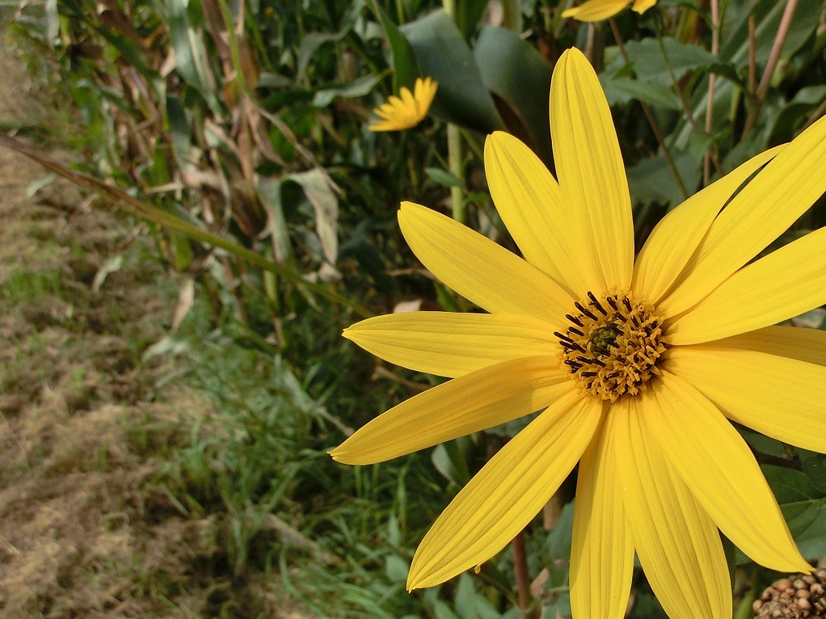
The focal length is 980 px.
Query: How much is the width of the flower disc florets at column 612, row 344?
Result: 1.5 centimeters
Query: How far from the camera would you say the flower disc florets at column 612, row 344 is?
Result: 13.9 centimeters
